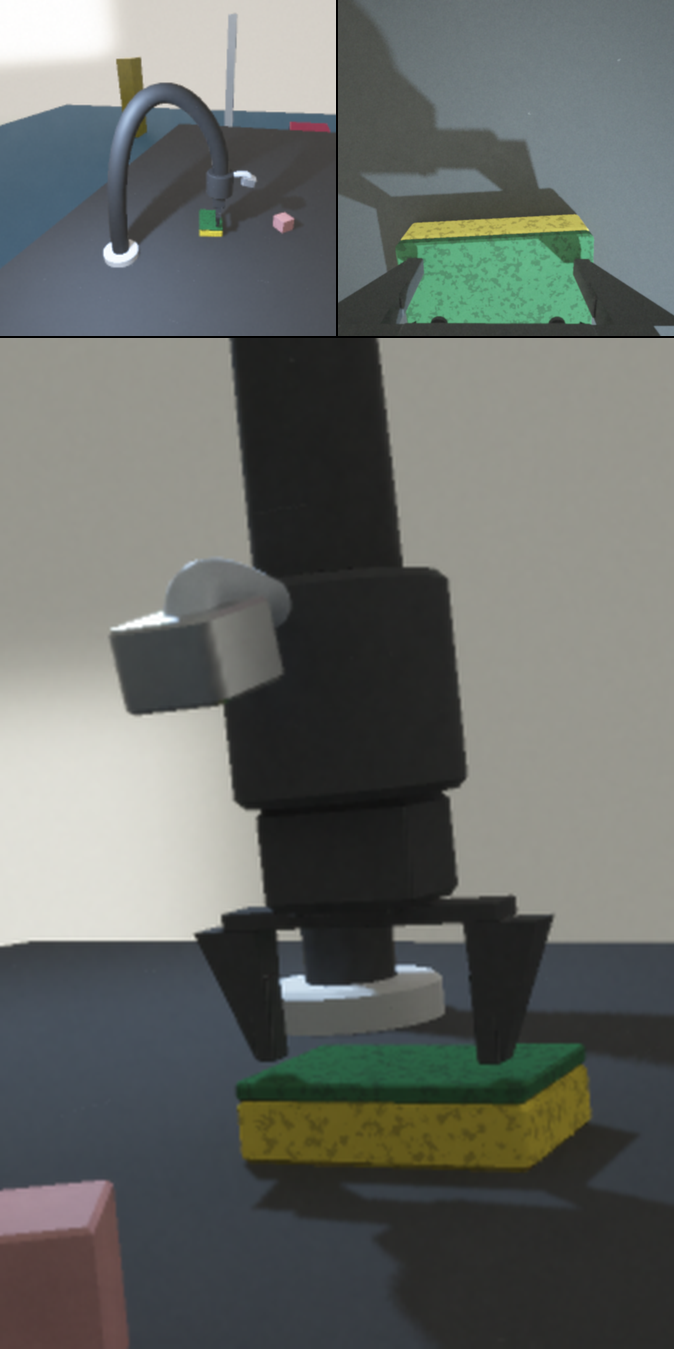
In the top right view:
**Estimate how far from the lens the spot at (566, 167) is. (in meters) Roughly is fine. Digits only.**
0.15

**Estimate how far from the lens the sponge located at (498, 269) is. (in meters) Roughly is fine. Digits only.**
0.13

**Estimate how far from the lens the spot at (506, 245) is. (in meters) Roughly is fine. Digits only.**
0.13

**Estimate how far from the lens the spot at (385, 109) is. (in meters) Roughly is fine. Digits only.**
0.14

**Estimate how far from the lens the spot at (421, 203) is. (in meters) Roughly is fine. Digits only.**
0.15

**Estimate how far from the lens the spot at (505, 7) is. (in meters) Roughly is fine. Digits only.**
0.13

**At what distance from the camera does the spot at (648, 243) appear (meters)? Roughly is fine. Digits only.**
0.16

